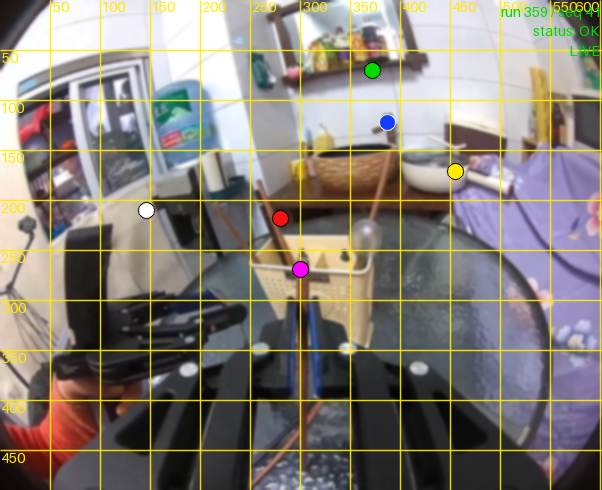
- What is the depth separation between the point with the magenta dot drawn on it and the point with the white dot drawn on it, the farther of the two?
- about 87.3cm
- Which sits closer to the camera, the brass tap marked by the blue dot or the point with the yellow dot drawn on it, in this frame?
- the point with the yellow dot drawn on it
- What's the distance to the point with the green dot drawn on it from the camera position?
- about 88.6cm
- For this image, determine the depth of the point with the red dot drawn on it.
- about 115.3cm
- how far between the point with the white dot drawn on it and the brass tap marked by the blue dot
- about 126.7cm
